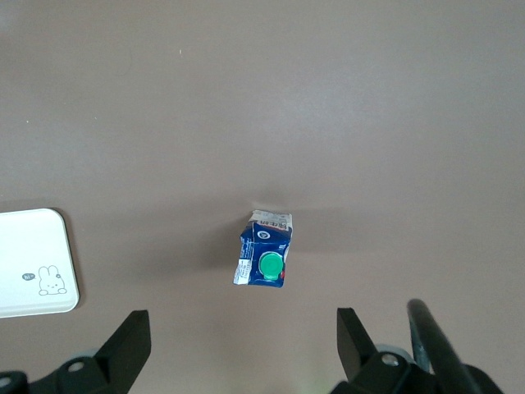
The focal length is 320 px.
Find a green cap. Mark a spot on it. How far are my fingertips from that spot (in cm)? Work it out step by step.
Where the fingertips would meet: pixel (243, 314), depth ≈ 16.4 cm
Green cap: pixel (271, 262), depth ≈ 42.1 cm
Forward = object depth - fingertip depth = 42.1 - 16.4 = 25.7 cm
Right of the fingertips ≈ 2.0 cm
Down from the fingertips ≈ 2.5 cm
Straight-line distance = √(forward² + right² + down²) = √(25.7² + 2.0² + 2.5²) = 25.9 cm
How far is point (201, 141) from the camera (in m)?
0.60
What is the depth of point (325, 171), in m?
0.60
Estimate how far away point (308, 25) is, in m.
0.56
